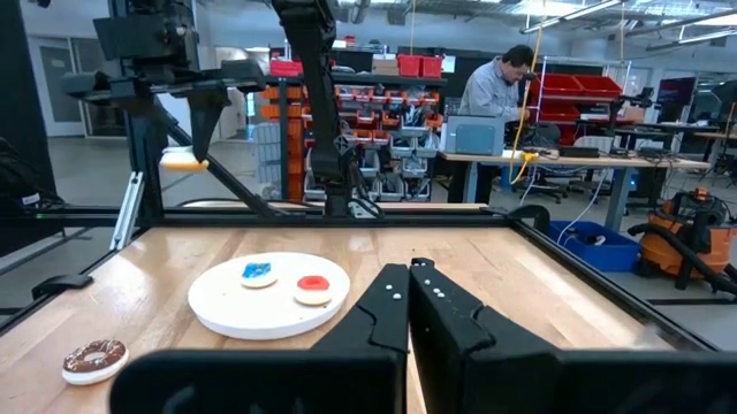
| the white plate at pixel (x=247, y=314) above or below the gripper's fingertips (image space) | below |
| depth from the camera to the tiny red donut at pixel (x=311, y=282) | 468 mm |
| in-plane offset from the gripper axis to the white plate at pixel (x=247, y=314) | 151 mm left / 205 mm down |
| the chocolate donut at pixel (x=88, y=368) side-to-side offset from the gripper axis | 256 mm left |
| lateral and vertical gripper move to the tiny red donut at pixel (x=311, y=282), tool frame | 86 mm left / 195 mm down |
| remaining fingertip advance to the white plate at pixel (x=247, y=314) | 256 mm |
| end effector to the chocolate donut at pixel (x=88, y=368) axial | 155 mm |
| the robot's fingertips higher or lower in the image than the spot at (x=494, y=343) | higher |
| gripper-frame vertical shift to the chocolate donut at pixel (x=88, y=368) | 187 mm down |
